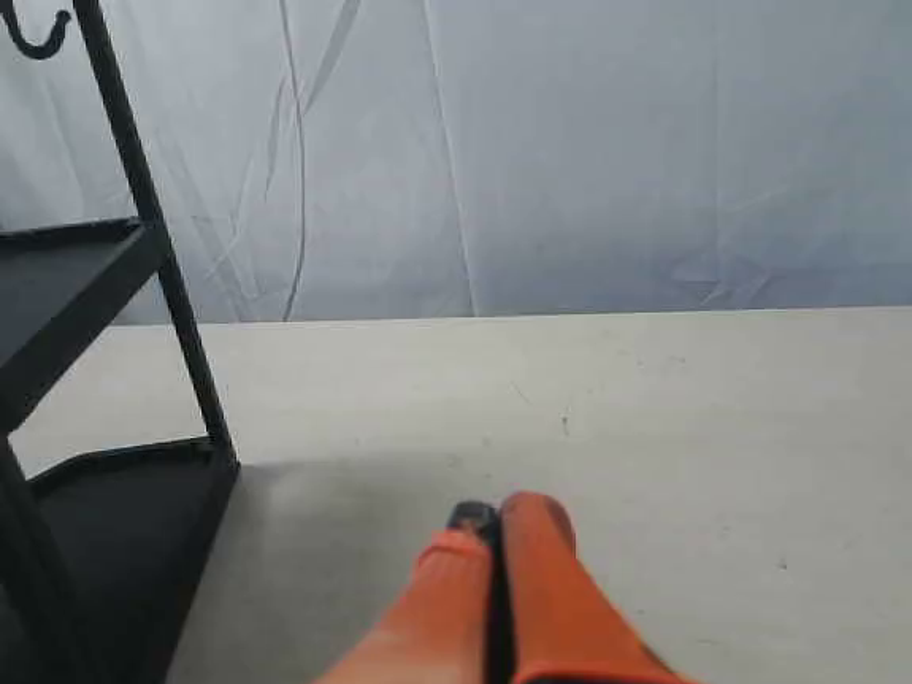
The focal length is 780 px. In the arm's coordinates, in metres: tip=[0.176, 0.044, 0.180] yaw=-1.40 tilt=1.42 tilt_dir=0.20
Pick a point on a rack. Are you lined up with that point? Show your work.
Rack: pixel (151, 238)
Where the gripper would land if lowered vertically: below the image
Offset right in the image ≈ -0.200 m
Offset up in the image ≈ 0.319 m
Image right, in the arm's axes = (cos(yaw), sin(yaw)) = (cos(-1.40), sin(-1.40)) = (0.170, -0.985)
Image up, in the arm's axes = (-sin(yaw), cos(yaw)) = (0.985, 0.170)
Move = offset right × image right + offset up × image up = -0.200 × (0.170, -0.985) + 0.319 × (0.985, 0.170) = (0.280, 0.251) m
New position = tip + move = (0.176, 0.044) + (0.280, 0.251) = (0.456, 0.295) m
Distance to move = √(0.280² + 0.251²) = 0.376 m
Lined up (within 0.02 m)? 0.376 ≥ 0.02, so no
